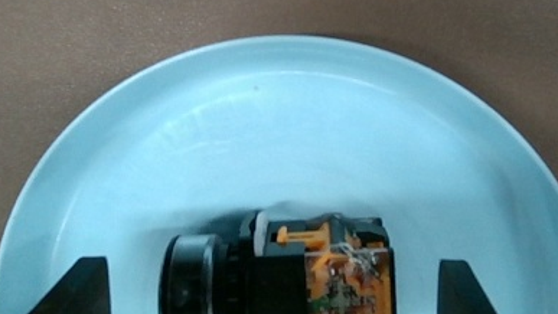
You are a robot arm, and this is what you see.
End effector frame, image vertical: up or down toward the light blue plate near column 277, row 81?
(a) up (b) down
a
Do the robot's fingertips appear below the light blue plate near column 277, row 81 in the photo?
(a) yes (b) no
a
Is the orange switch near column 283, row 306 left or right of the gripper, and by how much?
right 3 mm
